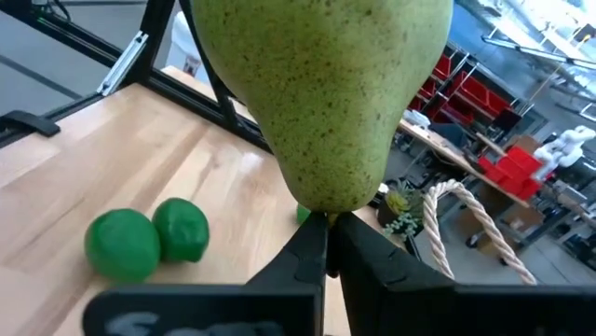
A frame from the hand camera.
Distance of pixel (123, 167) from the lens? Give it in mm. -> roughly 446 millimeters
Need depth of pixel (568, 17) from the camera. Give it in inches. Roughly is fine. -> roughly 145 inches
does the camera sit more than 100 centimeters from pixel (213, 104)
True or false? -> false
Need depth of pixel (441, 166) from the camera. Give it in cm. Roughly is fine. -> roughly 322 centimeters
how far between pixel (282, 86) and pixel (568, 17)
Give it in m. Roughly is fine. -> roughly 5.24 meters
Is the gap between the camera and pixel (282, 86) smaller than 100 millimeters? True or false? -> true
